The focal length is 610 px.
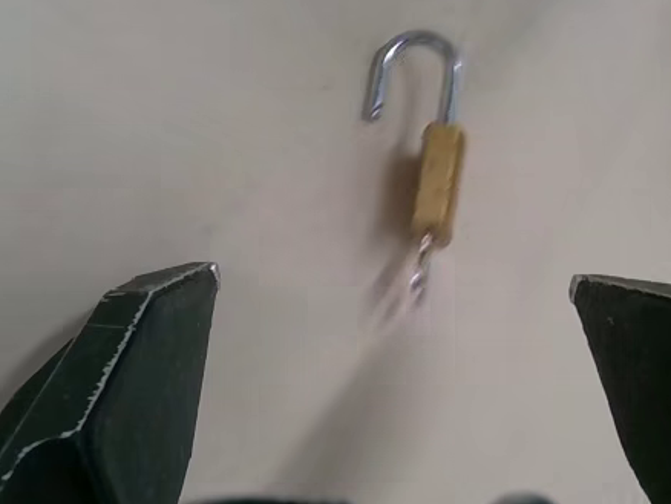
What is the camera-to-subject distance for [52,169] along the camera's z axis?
9.0 cm

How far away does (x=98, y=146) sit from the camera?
0.309 feet

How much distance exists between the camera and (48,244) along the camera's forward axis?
8.9 centimetres

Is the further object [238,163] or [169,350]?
[238,163]

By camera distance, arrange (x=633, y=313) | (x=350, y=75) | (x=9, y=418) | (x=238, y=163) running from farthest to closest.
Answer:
(x=350, y=75) > (x=238, y=163) > (x=633, y=313) > (x=9, y=418)

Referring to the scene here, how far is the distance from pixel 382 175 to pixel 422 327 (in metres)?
0.037

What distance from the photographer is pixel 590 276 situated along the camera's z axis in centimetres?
9.9

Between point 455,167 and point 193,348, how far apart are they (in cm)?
7.5

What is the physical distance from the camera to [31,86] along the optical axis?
0.290 ft

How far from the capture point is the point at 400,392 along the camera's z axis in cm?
13.7

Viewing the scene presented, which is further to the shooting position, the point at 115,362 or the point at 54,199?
the point at 54,199

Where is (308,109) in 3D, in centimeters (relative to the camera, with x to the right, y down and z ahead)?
(-0.5, -2.9, 12.3)

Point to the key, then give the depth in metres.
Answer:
(422, 270), 0.144 metres

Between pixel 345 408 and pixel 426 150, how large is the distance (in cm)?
6.0

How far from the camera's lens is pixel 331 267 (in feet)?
0.413

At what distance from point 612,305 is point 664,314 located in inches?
0.54

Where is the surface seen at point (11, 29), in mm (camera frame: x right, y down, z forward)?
(-46, -32, 87)

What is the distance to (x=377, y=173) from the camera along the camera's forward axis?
0.135 m
